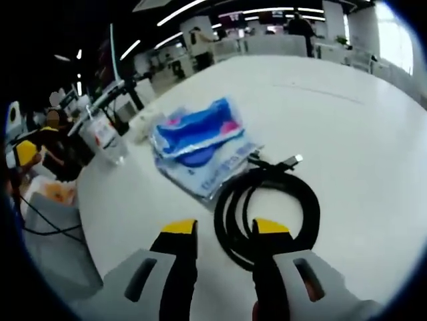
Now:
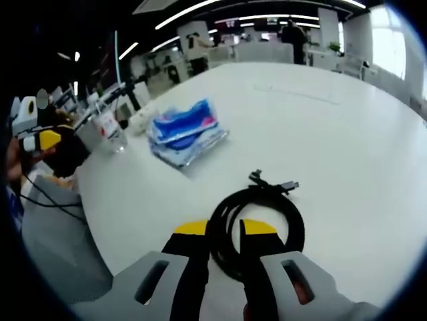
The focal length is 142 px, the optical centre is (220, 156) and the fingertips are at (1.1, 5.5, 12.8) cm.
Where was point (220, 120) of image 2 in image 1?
[245, 126]
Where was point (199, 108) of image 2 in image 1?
[217, 110]
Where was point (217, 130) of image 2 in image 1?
[245, 141]
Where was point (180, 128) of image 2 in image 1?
[193, 137]
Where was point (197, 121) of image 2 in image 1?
[214, 127]
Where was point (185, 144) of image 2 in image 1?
[202, 160]
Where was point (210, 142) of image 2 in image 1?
[239, 163]
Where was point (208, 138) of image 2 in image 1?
[235, 155]
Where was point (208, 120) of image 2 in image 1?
[230, 126]
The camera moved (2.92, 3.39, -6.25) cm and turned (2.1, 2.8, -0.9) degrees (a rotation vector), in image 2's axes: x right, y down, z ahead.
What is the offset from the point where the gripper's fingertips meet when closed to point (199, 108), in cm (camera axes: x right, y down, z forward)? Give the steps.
Match in image 1: (217, 110)
Lens distortion: too large to triangulate
Depth by eye ≈ 28.3 cm
Right of the camera ≈ -4.5 cm
Down from the camera ≈ -10.1 cm
From the fingertips = (right, down, depth) − fingertips = (-4.5, -10.1, 28.3) − (1.1, 5.5, 12.8) = (-5.6, -15.6, 15.5) cm
Between the fingers? no
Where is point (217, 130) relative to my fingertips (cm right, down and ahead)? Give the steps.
Match in image 1: (245, 141)
Lens distortion: small
With the camera's turn undone = (245, 141) rotated by (-2.1, -2.8, 0.9) degrees = (238, 147)
Parallax in x = 238 − 217 = 21 px
Pixels from centre = 238 − 220 = 18 px
Depth = (focal length × move right − pixels from centre × move ahead) / parallax = (142 × 2.92 − 18 × (-6.25)) / 21 = (414.64 − (-112.5)) / 21 = 527.14 / 21 = 25.1 cm
Right of the camera ≈ -0.5 cm
Down from the camera ≈ -4.8 cm
From the fingertips = (right, down, depth) − fingertips = (-0.5, -4.8, 25.1) − (1.1, 5.5, 12.8) = (-1.6, -10.3, 12.3) cm
Between the fingers? no
